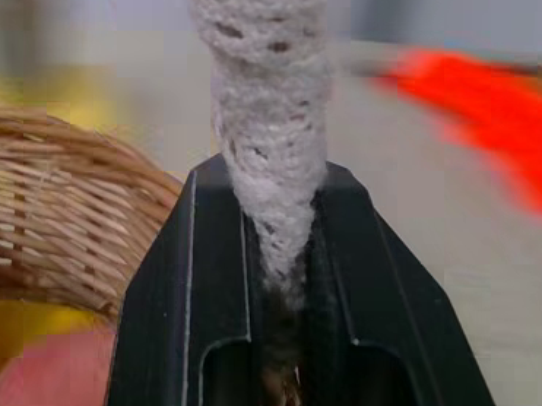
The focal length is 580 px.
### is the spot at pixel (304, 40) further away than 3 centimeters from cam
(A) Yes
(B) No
(A)

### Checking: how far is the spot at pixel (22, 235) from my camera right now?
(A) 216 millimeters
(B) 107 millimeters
(A)

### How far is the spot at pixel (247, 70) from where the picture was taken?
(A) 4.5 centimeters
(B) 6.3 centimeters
(B)

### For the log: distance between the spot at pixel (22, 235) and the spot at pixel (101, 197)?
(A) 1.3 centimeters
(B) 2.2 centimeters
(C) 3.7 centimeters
(C)

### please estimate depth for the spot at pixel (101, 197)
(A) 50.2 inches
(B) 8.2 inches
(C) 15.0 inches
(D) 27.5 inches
(B)

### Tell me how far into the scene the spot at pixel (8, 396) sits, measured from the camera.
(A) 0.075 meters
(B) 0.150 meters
(B)

